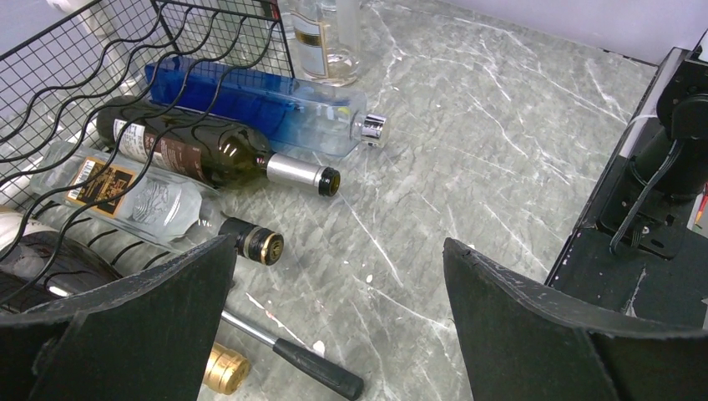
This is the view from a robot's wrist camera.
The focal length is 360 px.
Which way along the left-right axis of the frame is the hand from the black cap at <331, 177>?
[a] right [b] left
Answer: [a]
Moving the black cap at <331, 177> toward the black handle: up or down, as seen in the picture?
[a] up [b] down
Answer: [b]
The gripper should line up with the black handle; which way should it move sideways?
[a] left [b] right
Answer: [a]
